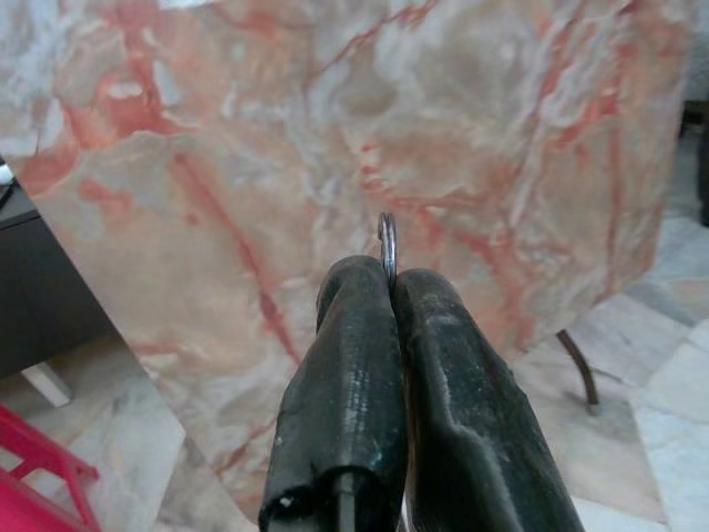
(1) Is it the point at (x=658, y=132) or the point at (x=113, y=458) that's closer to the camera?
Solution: the point at (x=658, y=132)
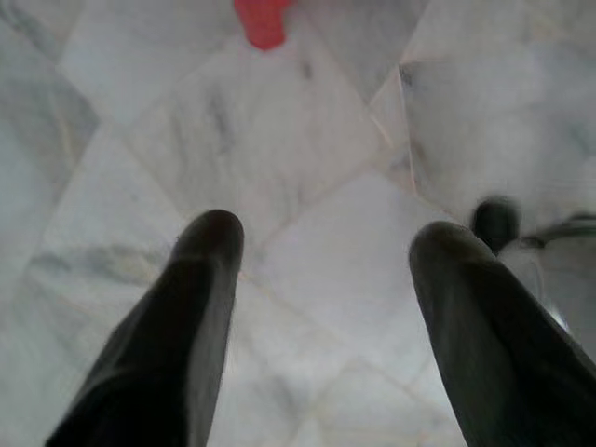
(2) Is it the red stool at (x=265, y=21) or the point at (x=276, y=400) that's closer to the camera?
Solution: the red stool at (x=265, y=21)
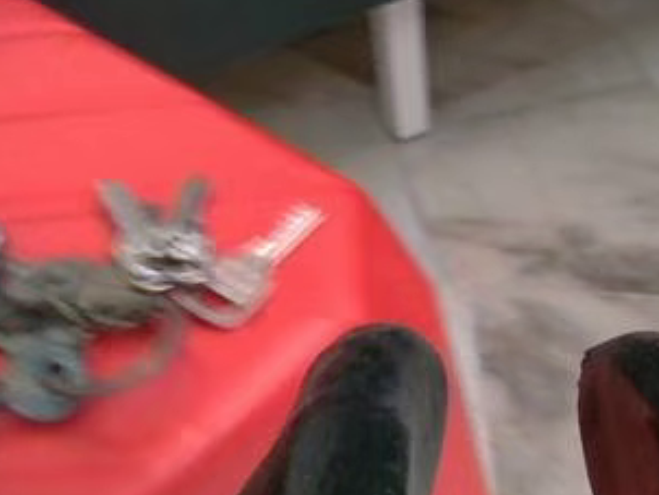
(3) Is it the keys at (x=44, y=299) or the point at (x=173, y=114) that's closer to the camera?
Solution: the keys at (x=44, y=299)
